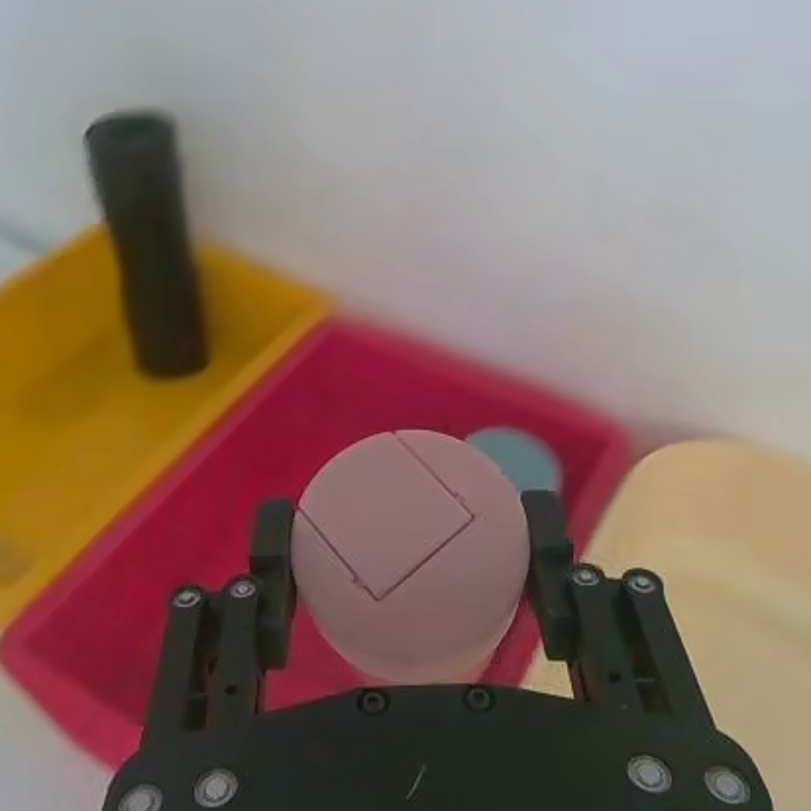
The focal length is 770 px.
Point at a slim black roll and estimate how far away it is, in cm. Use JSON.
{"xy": [132, 156], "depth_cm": 38.2}
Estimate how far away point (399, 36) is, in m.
0.338
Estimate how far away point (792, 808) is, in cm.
31.8
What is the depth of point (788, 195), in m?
0.295
